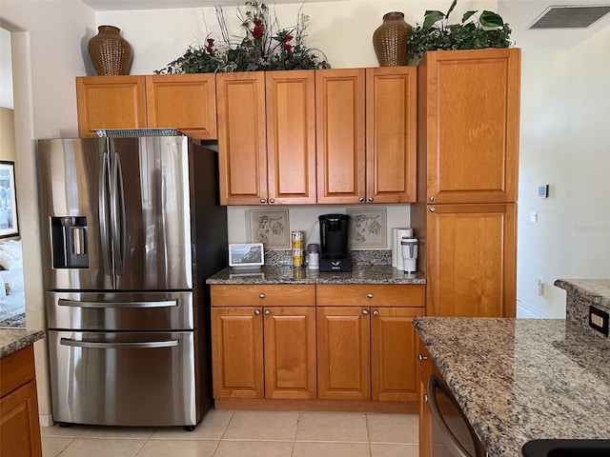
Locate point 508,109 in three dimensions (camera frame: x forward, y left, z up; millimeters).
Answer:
(2398, -1208, 705)

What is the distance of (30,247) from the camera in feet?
8.05

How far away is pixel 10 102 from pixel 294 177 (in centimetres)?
494

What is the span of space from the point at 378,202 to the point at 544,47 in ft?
8.54

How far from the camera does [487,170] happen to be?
243 centimetres

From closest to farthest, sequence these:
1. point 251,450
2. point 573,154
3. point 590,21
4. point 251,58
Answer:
1. point 251,450
2. point 251,58
3. point 590,21
4. point 573,154

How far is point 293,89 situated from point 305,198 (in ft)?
2.40

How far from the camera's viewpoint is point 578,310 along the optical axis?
142 cm

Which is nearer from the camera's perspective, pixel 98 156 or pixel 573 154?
pixel 98 156

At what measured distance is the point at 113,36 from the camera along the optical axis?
280 centimetres

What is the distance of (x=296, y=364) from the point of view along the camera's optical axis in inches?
102

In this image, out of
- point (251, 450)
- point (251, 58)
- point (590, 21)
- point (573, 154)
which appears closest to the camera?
point (251, 450)

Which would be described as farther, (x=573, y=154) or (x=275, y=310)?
(x=573, y=154)

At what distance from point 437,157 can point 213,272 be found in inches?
64.5

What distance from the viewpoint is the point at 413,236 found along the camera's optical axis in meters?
2.78

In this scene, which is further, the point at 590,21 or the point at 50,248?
the point at 590,21

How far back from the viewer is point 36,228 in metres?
2.46

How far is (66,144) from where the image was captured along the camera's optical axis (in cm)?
236

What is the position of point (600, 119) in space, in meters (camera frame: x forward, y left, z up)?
(3.47, -2.54, 0.94)

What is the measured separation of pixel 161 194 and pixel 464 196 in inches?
71.1

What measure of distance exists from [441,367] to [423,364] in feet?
1.25

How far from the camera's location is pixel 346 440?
7.72 ft

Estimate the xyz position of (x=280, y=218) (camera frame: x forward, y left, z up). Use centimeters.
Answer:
(312, 19, 8)
